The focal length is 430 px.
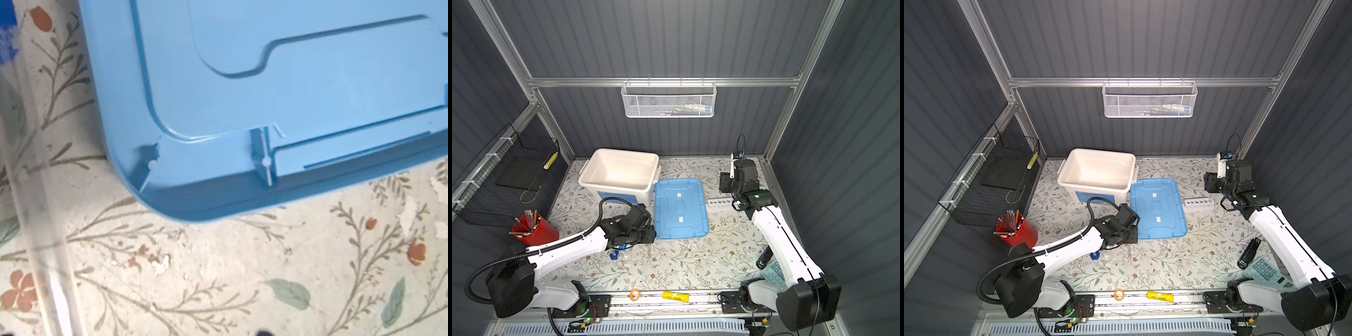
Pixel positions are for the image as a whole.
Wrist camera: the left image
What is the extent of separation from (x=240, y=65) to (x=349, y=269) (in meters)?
0.108

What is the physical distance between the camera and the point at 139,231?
0.571ft

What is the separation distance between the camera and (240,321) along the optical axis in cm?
20.2

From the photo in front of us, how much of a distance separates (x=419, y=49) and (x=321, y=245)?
97mm

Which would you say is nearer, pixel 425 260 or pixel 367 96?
pixel 367 96

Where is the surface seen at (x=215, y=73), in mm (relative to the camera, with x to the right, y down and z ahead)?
(-4, -36, 173)

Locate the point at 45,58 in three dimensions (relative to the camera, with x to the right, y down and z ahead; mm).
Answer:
(-65, -37, 147)

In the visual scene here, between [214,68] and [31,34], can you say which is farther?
[214,68]

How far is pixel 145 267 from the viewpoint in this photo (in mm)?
177

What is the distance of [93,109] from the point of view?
15.8cm

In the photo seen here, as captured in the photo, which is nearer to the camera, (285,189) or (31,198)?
(31,198)

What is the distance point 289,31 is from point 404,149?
77mm

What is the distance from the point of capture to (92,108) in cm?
15.8

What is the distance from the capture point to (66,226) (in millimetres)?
159

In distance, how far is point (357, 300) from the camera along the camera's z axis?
9.12 inches

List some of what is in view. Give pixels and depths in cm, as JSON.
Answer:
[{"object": "blue-capped long tube", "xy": [33, 193], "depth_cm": 15.1}]

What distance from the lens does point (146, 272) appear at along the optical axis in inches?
6.99

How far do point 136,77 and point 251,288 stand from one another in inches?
3.94
